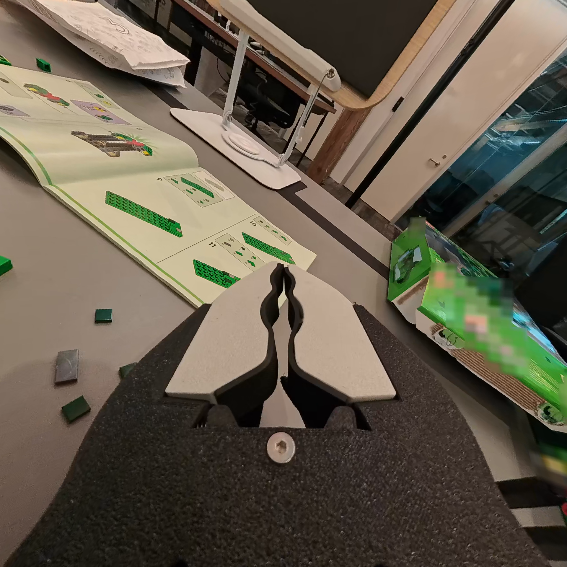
how far away is the spot at column 461, row 197 from the camera in this shot
315.1 cm
Find the distance between the spot at column 92, row 391 and the camera.
11.7 cm
How far from the camera would you say the spot at column 95, row 275 is?
15.6 cm
Compared with the spot at column 293, row 280, is the spot at column 422, row 51 farther from the camera? Write 1 for yes and 0 for no.
1
Distance of the spot at column 476, row 72 from the lens?
258.0 cm
How much is the distance from the spot at column 476, row 72 to the spot at column 92, row 391?
404.0 cm
What's the range from the camera to the spot at column 230, row 328?
8.3 cm
